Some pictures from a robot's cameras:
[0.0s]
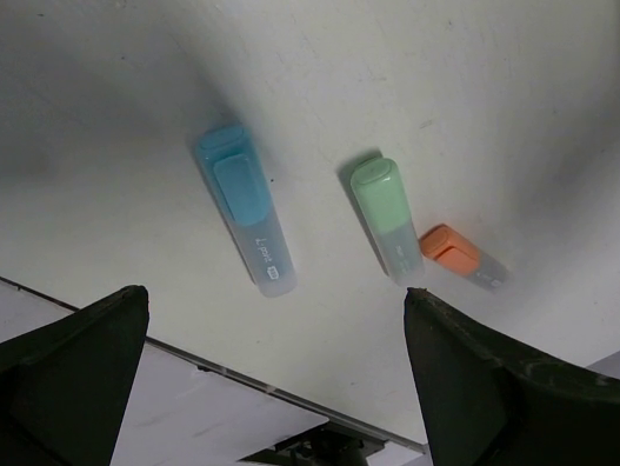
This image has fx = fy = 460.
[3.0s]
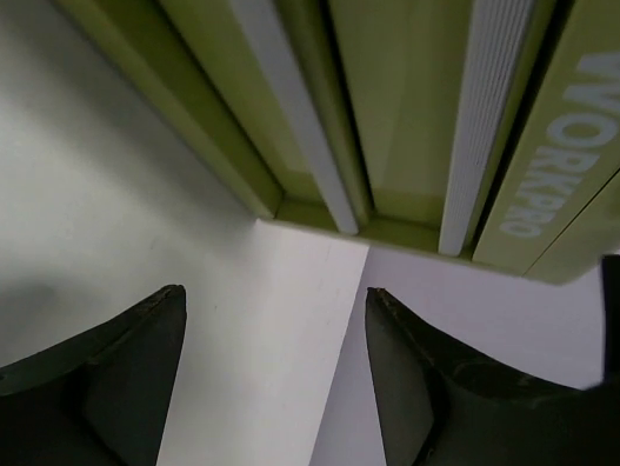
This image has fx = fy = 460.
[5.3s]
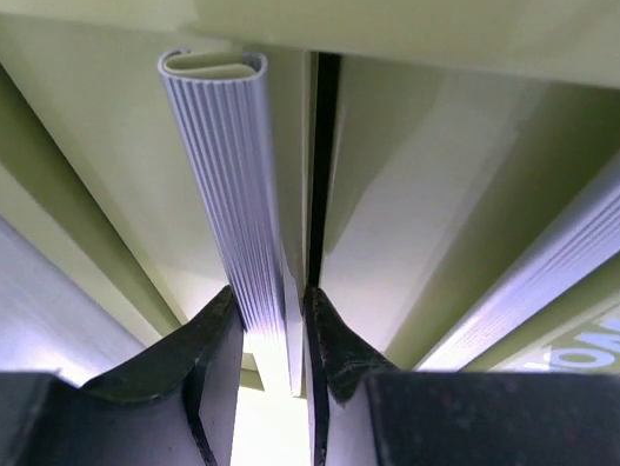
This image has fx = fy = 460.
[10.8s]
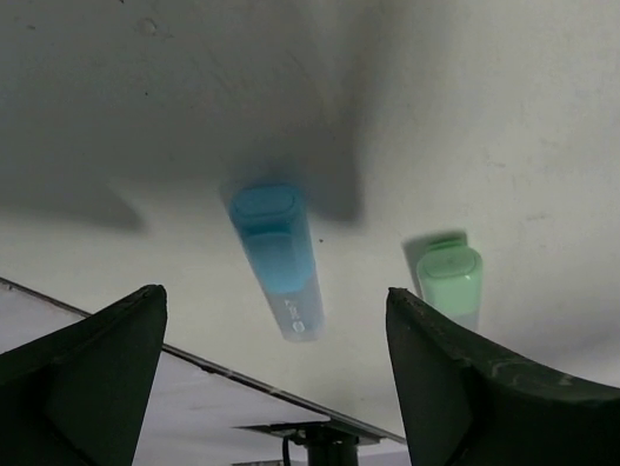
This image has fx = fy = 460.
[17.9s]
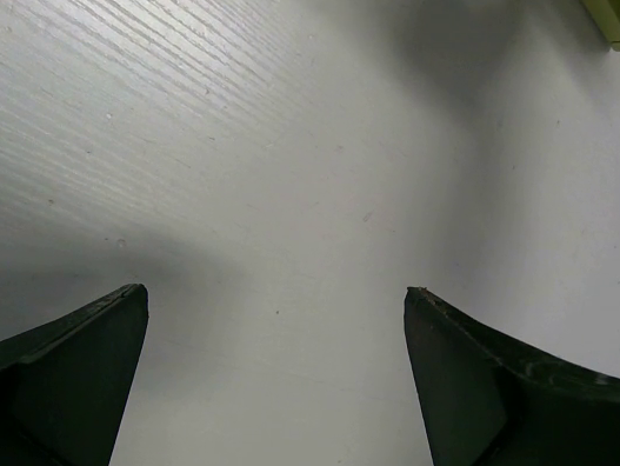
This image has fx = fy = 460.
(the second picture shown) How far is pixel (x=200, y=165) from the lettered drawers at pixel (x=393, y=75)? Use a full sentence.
As the crow flies, pixel (x=200, y=165) to the lettered drawers at pixel (x=393, y=75) is 12.6 centimetres.

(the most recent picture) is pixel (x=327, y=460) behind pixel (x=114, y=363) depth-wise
Yes

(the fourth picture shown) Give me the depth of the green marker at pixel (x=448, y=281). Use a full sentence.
The camera sees the green marker at pixel (x=448, y=281) at a depth of 17.3 centimetres.

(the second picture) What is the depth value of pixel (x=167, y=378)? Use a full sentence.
Seen from the camera, pixel (x=167, y=378) lies at a depth of 12.7 centimetres.

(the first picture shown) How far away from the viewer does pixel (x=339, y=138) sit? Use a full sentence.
The depth at pixel (x=339, y=138) is 21.5 centimetres.

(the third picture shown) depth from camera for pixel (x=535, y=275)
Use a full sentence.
The distance from the camera to pixel (x=535, y=275) is 9.5 centimetres.

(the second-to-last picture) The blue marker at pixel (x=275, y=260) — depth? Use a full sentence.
In camera coordinates, the blue marker at pixel (x=275, y=260) has a depth of 15.2 centimetres.

